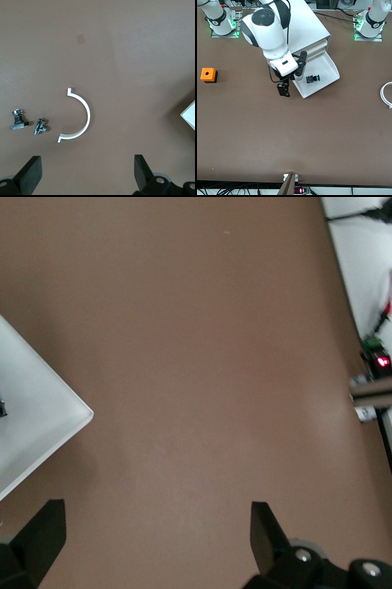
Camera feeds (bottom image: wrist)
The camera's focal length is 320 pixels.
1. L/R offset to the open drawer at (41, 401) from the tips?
My estimate is 15.1 cm left.
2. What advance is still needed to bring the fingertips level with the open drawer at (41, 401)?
That'd be 21.0 cm.
